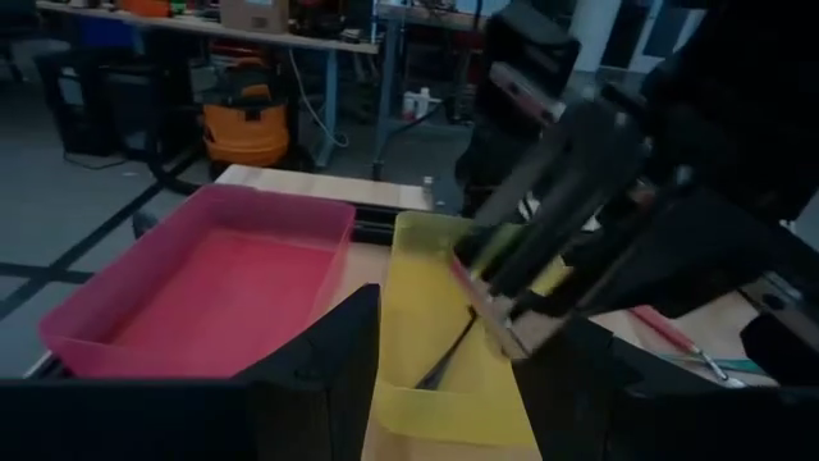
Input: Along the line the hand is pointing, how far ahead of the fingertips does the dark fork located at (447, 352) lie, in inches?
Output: About 9.5 in along the axis.
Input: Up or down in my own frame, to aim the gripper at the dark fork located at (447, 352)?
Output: Move the gripper down.
